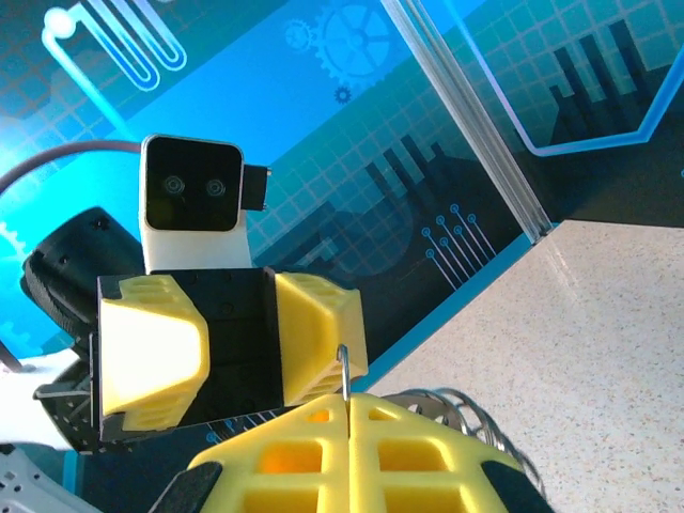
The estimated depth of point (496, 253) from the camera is 0.852 meters.
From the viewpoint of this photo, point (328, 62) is 0.722 meters away.
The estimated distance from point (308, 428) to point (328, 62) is 0.748 meters.
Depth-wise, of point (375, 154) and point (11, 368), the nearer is point (11, 368).
